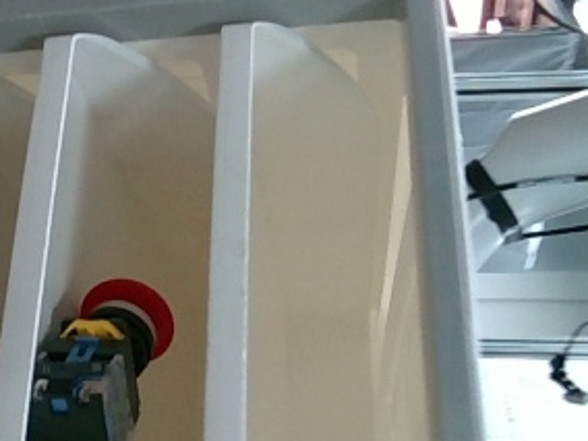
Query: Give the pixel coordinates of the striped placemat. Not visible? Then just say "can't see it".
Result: can't see it
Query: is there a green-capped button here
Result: no
Query: Can you estimate how far pixel x=92, y=276 is from the red button at x=96, y=375? A rough figure will do. Not visible? Then just say "can't see it".
Result: Best guess: 69 mm.
